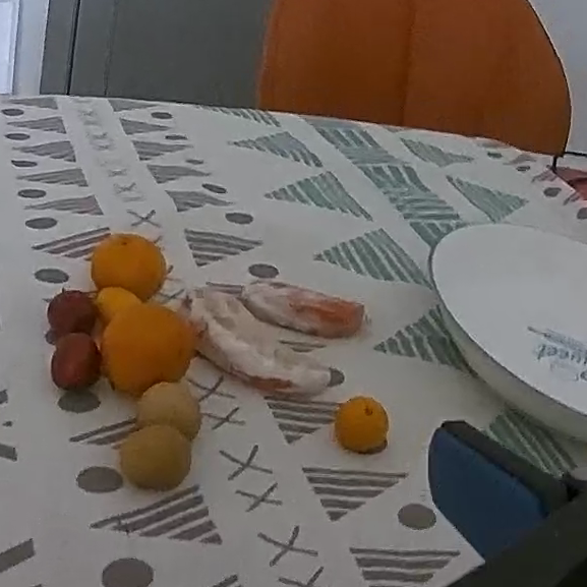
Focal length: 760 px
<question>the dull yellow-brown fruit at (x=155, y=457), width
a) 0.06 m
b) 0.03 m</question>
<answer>b</answer>
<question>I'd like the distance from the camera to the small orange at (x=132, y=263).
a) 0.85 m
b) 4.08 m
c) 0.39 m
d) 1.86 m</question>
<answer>c</answer>
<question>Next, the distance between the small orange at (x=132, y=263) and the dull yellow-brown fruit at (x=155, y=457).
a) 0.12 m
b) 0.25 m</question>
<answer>a</answer>
